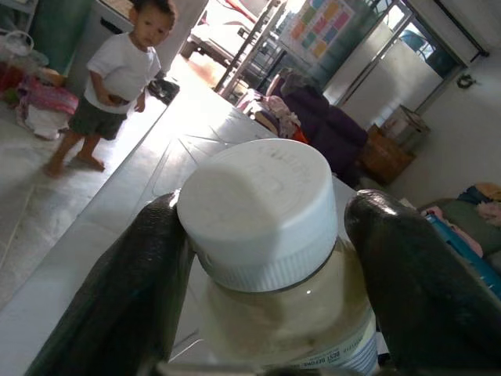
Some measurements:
Query: Give me the depth of the white cap. I need it in centimeters.
Result: ~7.0 cm
Query: Do you know how wide the white cap is? I need it in centimeters.
Result: ~3.5 cm
Query: How far is the bottle from me, looking through this camera? I need it in centimeters.
Result: ~7.6 cm
